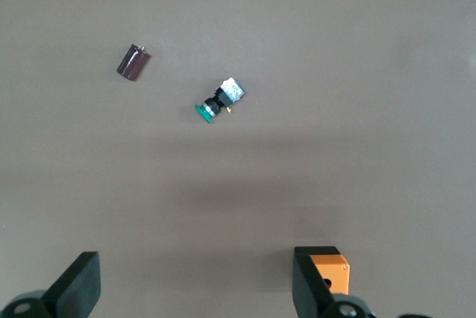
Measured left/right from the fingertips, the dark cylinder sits 13cm to the left.
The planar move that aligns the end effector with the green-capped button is 1cm to the right and 8cm up.
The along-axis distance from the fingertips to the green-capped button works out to 38cm.
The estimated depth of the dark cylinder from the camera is 52cm.
